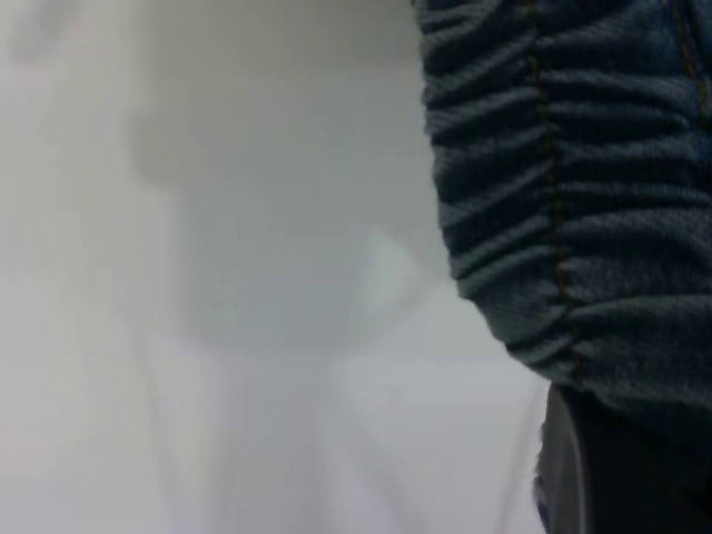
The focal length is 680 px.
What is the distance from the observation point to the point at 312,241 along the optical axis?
32.4 centimetres

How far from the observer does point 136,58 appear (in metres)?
0.29

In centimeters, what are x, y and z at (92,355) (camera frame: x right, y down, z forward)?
(-13.2, 3.9, 33.4)

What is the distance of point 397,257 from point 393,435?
0.332 feet

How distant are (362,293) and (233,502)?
13.8 centimetres

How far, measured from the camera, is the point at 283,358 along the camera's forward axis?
13.53 inches

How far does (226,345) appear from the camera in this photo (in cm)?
33.8

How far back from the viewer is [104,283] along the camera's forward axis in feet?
1.05

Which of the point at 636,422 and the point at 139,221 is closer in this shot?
the point at 636,422

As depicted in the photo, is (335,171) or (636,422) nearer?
(636,422)

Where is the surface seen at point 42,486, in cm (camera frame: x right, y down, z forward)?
(-16.5, 10.9, 35.4)

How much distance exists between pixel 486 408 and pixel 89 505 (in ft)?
0.71

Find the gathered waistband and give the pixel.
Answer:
(557, 189)

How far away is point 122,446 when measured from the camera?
0.35 meters

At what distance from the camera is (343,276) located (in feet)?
1.09

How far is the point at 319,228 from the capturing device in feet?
1.06

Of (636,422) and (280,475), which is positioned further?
(280,475)

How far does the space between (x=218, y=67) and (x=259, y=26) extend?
2.5cm
